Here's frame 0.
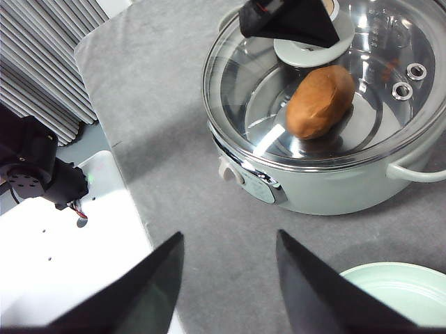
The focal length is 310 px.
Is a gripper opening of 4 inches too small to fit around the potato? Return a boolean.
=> false
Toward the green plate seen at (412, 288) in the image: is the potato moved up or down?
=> down
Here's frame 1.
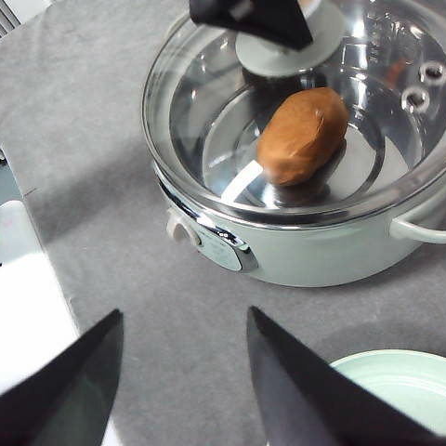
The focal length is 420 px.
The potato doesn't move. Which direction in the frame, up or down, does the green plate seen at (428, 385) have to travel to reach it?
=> up
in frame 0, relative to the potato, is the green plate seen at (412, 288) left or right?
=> right
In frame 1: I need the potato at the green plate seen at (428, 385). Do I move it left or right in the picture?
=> right
